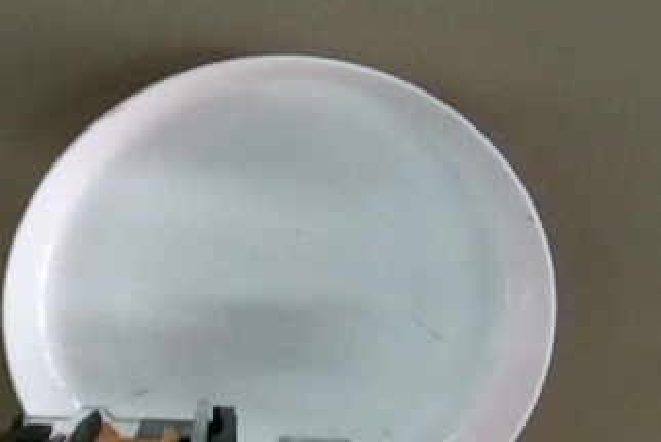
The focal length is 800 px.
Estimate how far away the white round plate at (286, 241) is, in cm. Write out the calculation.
True span ≈ 17.6 cm
Opposite edges: (35, 194), (550, 342)
Span in the image = √((550 − 35)² + (342 − 194)²) = 536 px
Distance from the camera = focal length × true span ÷ span in the image = 800 × 17.6 ÷ 536 = 26.3 cm
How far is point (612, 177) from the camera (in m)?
0.270
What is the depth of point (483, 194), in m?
0.260
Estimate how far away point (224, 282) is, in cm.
28.0
